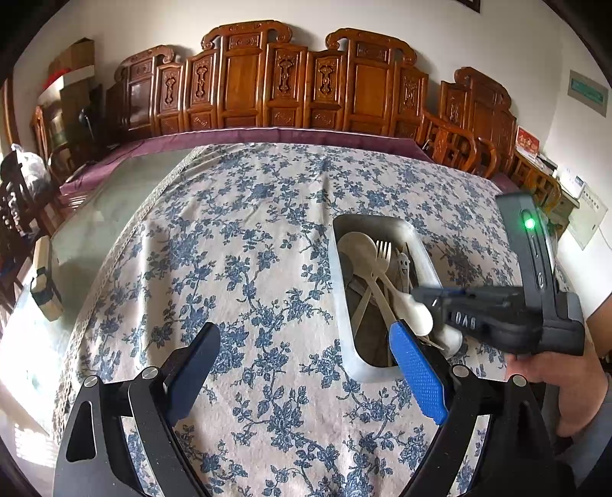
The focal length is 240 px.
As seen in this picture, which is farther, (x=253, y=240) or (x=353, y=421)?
(x=253, y=240)

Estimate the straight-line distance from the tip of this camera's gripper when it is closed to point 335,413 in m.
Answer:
0.131

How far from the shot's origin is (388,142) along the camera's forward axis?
1045 mm

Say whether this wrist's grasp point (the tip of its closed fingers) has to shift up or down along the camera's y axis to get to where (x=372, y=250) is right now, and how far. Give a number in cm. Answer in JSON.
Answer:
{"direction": "up", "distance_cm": 4.8}

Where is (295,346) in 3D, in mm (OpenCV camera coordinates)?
(-11, 92, 239)

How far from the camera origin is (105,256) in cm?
29.9

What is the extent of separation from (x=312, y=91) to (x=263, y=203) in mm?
1012

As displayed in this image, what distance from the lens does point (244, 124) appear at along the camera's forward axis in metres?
1.118

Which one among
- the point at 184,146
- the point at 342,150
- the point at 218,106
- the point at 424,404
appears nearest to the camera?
the point at 424,404

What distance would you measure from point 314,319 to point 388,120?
1.269 metres

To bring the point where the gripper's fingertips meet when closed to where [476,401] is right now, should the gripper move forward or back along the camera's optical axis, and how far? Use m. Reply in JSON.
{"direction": "back", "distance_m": 0.078}

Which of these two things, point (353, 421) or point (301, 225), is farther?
point (301, 225)

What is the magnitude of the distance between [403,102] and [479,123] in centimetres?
57.2

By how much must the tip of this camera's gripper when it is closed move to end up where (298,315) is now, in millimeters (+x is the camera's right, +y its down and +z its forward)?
(-8, 28, 135)

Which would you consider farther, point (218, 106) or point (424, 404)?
point (218, 106)

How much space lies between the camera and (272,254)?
32.7cm

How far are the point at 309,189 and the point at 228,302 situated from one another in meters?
0.283

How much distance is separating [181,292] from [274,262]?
13.3 cm

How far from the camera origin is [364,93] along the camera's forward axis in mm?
1013

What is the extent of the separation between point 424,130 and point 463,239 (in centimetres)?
101.5

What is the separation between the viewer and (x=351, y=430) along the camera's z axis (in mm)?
177

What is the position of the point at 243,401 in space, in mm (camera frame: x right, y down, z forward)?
(-60, 137, 192)

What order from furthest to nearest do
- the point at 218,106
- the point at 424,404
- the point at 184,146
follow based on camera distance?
the point at 218,106
the point at 184,146
the point at 424,404

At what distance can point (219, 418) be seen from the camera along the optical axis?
0.177m

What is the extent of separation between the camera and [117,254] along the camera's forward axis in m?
0.302

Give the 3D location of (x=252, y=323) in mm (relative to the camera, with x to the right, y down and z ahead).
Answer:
(-60, 71, 253)

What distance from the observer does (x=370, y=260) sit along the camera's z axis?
301mm
